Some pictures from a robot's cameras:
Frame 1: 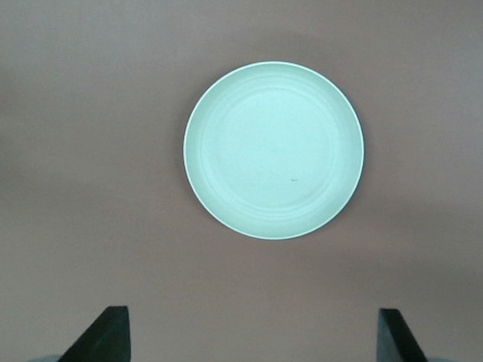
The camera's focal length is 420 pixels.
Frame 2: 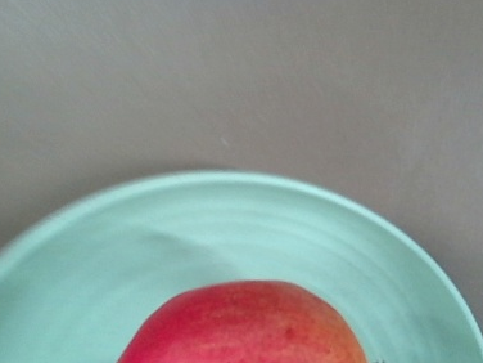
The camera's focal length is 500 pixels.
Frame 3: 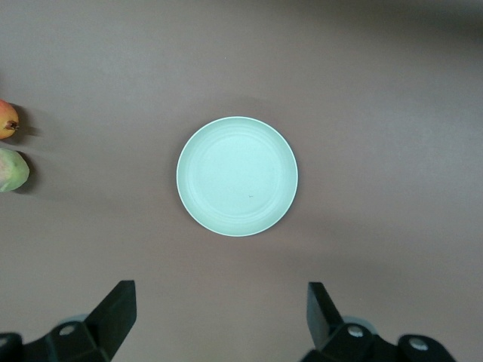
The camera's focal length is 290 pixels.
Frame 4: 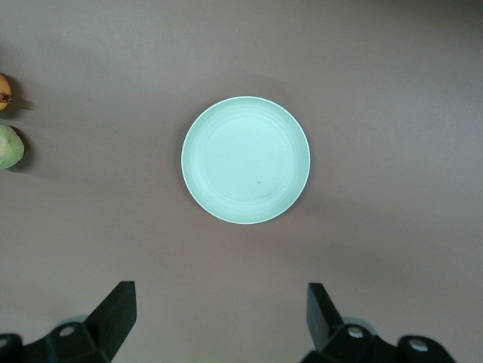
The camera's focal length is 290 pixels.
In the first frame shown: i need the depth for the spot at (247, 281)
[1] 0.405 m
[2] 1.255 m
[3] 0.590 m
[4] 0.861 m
3

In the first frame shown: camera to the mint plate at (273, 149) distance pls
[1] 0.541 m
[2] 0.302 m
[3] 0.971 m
1

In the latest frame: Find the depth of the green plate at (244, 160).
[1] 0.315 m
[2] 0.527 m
2

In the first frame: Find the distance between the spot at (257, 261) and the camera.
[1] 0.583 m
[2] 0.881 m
1

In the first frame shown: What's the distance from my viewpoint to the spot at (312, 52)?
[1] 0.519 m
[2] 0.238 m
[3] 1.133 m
1

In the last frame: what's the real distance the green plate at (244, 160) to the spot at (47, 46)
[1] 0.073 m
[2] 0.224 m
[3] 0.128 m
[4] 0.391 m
4

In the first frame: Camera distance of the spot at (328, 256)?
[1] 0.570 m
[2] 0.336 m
1

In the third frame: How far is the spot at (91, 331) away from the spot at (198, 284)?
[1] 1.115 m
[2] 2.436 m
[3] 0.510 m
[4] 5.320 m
3

